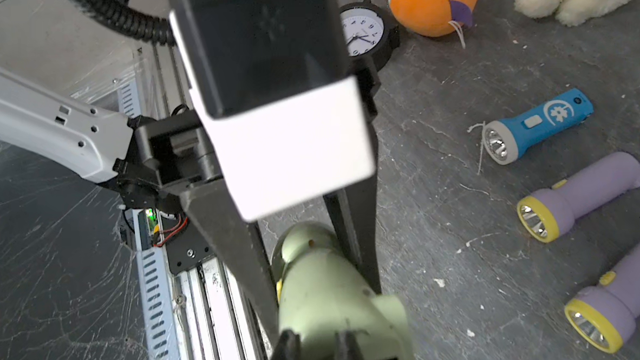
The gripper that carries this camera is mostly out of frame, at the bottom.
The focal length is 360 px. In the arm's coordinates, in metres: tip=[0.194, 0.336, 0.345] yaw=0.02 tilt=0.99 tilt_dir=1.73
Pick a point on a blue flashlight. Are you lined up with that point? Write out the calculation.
Blue flashlight: at (511, 134)
Where the gripper would land, going straight down: (388, 356)
Offset right in the picture ≈ 0.154 m
Offset up in the picture ≈ 0.200 m
Picture right, in the arm's axes = (cos(yaw), sin(yaw)) = (cos(0.02), sin(0.02)) = (1.000, 0.020)
Picture up, in the arm's axes = (-sin(yaw), cos(yaw)) = (-0.020, 1.000)
Move = offset right × picture right + offset up × picture up = 0.154 × (1.000, 0.020) + 0.200 × (-0.020, 1.000) = (0.150, 0.203) m
New position = tip + move = (0.194, 0.336) + (0.150, 0.203) = (0.344, 0.539) m
Length of the move = √(0.150² + 0.203²) = 0.252 m
Lined up (within 0.02 m)? 0.252 ≥ 0.02, so no
